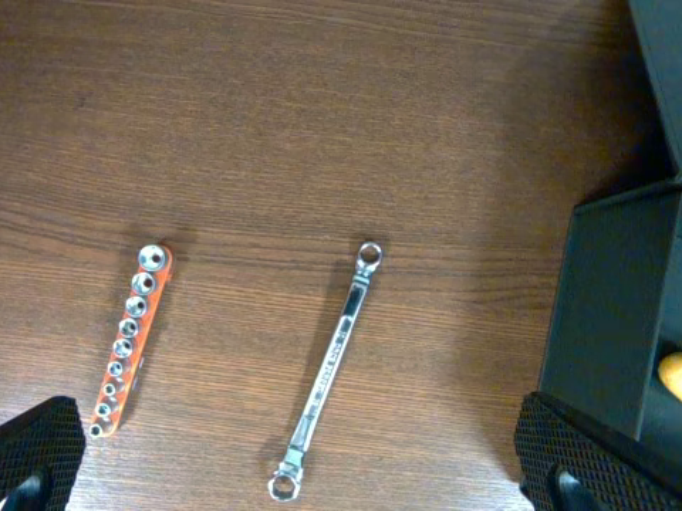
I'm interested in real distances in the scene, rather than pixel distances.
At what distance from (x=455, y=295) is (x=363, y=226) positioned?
73 millimetres

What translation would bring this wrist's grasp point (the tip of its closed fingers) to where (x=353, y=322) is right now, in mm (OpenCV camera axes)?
(16, 7, 186)

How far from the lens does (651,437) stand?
0.301 metres

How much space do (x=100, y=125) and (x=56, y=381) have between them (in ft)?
0.543

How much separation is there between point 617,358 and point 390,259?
13.0 centimetres

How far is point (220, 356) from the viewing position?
28.4cm

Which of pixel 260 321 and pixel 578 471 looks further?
pixel 260 321

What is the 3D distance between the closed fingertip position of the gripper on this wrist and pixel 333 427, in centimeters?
20.6

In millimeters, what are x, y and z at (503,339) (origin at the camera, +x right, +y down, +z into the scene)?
(102, 53, 299)

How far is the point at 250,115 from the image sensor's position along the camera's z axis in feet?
0.967

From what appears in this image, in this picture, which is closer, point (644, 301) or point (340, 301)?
point (644, 301)

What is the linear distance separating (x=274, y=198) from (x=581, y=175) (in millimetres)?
199

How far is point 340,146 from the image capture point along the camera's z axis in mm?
298

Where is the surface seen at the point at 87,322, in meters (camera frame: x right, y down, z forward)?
(-0.160, 0.043, 0.278)

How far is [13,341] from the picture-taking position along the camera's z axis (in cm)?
27.3

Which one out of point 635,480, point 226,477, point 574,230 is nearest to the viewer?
point 635,480

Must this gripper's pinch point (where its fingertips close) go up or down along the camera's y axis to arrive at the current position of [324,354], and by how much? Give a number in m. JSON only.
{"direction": "down", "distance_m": 0.028}

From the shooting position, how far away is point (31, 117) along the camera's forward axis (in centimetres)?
28.3

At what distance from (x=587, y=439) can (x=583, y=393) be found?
0.206 metres

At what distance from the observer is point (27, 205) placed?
27.9 cm

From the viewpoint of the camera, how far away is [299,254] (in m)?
0.292

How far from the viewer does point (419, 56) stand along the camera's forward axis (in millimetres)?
306

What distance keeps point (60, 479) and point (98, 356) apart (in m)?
0.219

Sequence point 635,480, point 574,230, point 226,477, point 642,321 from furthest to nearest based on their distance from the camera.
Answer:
point 574,230 → point 226,477 → point 642,321 → point 635,480

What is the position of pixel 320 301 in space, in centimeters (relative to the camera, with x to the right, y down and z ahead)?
(-1.4, 2.9, 29.1)

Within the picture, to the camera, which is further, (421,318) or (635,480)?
(421,318)

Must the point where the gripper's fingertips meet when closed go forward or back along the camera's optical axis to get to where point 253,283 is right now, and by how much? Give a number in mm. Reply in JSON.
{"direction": "forward", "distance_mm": 193}
